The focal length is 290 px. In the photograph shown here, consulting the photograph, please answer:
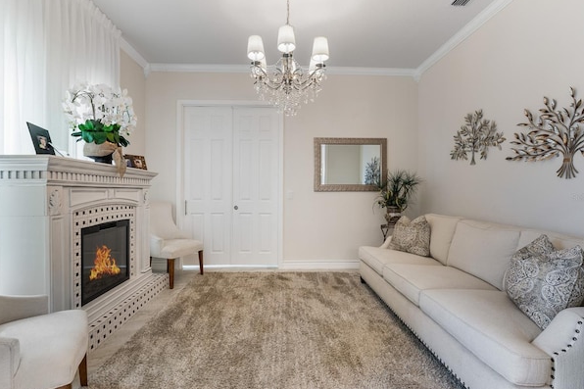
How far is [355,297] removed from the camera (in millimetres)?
3154

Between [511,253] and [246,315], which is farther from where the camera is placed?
[246,315]

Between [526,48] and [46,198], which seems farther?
[526,48]

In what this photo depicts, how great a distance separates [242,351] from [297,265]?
227 cm

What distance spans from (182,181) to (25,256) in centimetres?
263

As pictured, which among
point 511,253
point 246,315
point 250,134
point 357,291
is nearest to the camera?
point 511,253

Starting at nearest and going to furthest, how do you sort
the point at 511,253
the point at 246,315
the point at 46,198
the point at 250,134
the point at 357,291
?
the point at 46,198 → the point at 511,253 → the point at 246,315 → the point at 357,291 → the point at 250,134

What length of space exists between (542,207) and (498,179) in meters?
0.53

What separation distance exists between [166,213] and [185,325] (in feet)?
6.42

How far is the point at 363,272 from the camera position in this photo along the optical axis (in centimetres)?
350

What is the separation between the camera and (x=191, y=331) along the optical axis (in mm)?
2370

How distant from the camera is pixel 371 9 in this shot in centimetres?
285

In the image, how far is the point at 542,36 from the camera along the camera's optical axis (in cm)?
232

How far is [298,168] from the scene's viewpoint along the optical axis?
4332 millimetres

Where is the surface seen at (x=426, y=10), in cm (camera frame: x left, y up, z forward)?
(-135, 185, 289)

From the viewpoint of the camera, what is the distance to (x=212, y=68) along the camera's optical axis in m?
4.23

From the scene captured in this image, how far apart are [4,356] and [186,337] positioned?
123 cm

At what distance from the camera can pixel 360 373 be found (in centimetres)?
183

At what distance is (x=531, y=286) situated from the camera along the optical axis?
5.28ft

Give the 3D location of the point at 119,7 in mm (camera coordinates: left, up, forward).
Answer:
(1723, 1864, 2874)

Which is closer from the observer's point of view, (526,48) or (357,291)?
(526,48)

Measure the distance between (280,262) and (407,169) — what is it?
7.88ft

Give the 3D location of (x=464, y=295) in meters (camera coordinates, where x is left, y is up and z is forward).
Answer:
(-1.16, -0.68, 1.91)
